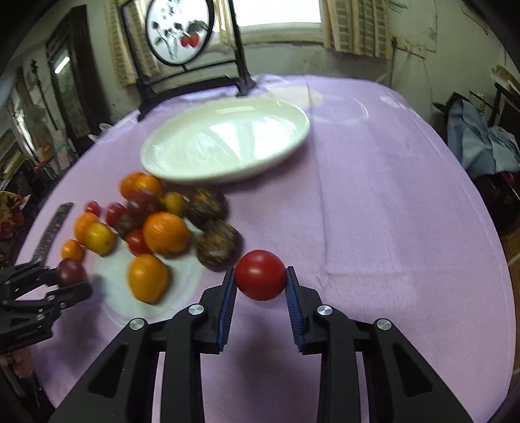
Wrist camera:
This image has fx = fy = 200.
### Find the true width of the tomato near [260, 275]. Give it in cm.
2.9 cm wide.

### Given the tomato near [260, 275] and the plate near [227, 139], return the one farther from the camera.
The plate, it's more distant.

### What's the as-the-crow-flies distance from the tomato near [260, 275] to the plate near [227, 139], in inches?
They're about 9.8 in apart.

